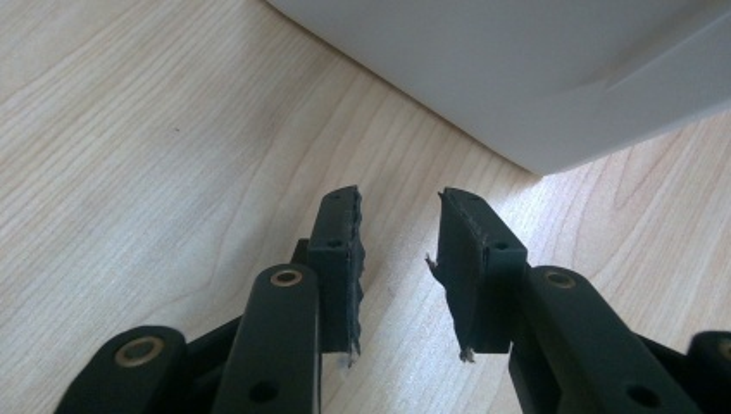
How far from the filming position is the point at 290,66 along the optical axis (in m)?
0.155

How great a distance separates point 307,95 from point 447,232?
87 millimetres

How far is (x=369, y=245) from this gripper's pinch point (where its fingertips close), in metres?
0.032

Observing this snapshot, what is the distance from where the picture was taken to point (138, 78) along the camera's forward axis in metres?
0.146

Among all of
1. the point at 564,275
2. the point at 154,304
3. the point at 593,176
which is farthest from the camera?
the point at 593,176

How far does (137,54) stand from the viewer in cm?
14.8

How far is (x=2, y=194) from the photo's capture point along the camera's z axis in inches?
5.21

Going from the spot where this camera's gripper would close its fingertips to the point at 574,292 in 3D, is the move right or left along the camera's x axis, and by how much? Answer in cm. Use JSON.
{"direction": "right", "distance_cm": 2.9}

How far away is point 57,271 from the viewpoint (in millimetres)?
129

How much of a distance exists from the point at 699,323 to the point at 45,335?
0.810 feet

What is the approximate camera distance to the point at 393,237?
14.6 centimetres

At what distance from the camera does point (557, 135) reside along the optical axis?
4.76 inches

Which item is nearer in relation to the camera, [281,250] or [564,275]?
[564,275]

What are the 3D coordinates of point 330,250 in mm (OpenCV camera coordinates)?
(-7, 9, 77)

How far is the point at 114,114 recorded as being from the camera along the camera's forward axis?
0.467ft

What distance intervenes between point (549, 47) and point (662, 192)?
0.375ft

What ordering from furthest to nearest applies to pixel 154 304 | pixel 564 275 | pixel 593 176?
1. pixel 593 176
2. pixel 154 304
3. pixel 564 275

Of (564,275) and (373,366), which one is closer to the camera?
(564,275)

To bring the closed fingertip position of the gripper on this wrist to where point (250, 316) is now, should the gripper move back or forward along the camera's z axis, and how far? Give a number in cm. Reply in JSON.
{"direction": "back", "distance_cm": 5.0}

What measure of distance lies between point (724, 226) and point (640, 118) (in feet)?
0.373

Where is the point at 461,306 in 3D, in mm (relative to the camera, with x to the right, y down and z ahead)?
(22, 23, 88)

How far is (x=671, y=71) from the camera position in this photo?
8.1 cm

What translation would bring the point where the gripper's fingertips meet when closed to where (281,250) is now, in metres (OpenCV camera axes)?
(-0.041, 0.009, 0.026)

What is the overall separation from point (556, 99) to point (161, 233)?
139mm

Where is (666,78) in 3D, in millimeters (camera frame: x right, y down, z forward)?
(67, -29, 83)

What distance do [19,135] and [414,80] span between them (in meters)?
0.147
